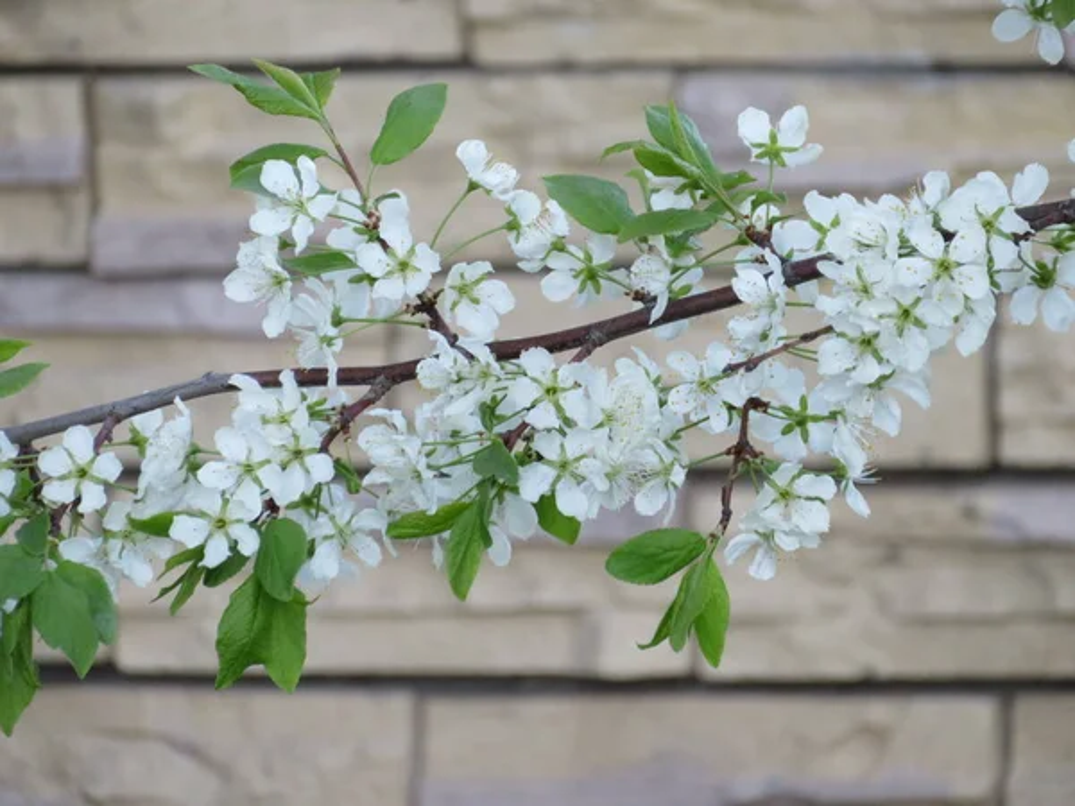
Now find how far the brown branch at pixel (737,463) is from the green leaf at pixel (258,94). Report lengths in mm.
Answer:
It's about 176mm.
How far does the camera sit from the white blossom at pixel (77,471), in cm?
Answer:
Maybe 60.3cm.
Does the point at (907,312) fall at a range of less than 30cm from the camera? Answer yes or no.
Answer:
No.
